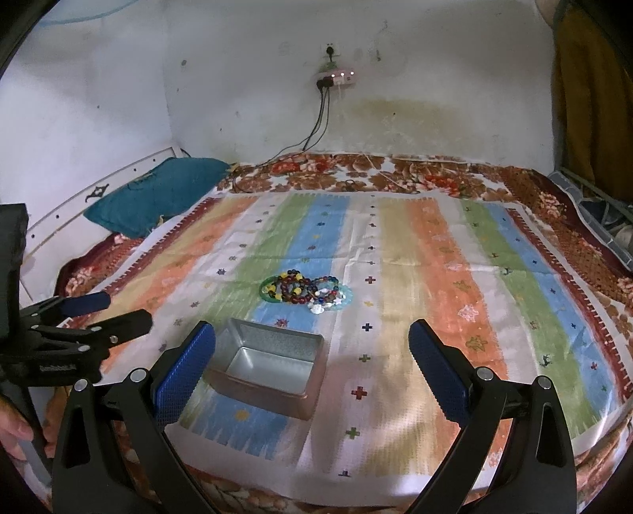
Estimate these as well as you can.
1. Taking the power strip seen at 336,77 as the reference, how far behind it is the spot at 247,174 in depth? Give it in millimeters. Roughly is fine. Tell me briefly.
259 mm behind.
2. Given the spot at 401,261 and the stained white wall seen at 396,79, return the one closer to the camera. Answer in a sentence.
The nearer one is the spot at 401,261.
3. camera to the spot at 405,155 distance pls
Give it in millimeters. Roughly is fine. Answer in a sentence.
The depth is 957 mm.
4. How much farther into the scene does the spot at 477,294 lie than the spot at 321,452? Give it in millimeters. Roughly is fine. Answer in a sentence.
That's about 186 mm.
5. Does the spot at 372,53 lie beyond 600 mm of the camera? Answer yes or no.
Yes
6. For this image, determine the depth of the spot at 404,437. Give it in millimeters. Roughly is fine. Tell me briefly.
Maybe 210 mm.
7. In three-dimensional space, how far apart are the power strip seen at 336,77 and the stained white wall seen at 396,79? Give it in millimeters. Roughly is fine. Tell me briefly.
252 mm or so.
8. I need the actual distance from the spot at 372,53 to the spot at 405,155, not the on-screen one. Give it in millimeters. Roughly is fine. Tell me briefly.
approx 491 mm
